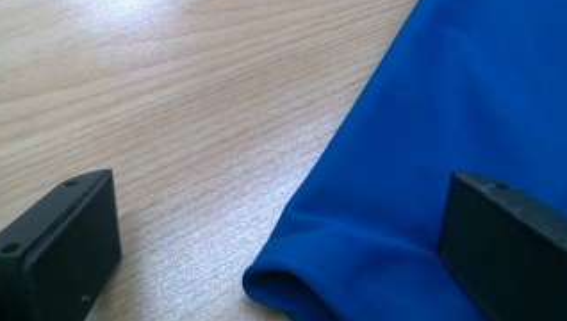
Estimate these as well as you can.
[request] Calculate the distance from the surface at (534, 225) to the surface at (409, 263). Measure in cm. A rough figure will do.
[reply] 3
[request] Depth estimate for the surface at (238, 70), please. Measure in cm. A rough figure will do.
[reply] 13
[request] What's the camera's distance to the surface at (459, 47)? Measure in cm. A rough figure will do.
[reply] 13
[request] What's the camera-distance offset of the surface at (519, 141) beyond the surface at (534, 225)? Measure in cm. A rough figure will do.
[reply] 4
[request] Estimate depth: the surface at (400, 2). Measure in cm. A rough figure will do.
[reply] 15
